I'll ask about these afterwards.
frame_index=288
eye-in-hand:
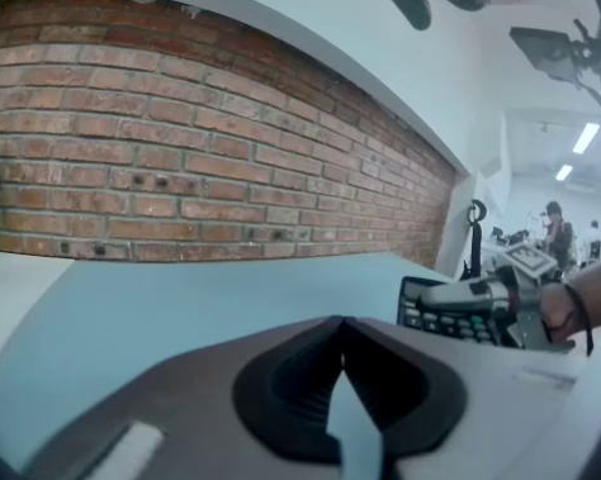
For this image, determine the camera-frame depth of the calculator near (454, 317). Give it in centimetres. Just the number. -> 18.1
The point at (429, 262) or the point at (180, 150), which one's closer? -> point at (180, 150)
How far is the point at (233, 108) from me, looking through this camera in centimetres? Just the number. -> 44.4
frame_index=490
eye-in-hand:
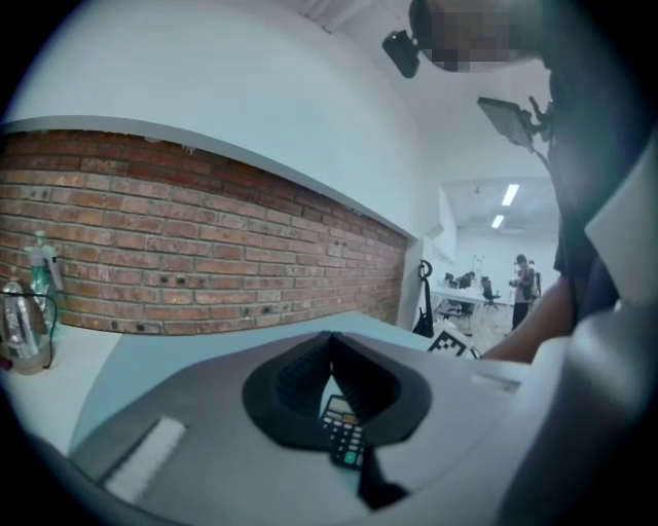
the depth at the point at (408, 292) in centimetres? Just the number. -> 158.4
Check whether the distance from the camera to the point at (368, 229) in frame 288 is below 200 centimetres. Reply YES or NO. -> YES
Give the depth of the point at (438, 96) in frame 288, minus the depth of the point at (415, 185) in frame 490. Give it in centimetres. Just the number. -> -79.5
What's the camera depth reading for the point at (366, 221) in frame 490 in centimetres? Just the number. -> 108.3
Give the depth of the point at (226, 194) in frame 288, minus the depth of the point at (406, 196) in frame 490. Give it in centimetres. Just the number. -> -73.6
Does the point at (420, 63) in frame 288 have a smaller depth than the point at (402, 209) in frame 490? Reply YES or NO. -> YES
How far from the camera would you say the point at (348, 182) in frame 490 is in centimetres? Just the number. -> 72.1
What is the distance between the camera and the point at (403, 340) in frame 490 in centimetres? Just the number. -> 64.3
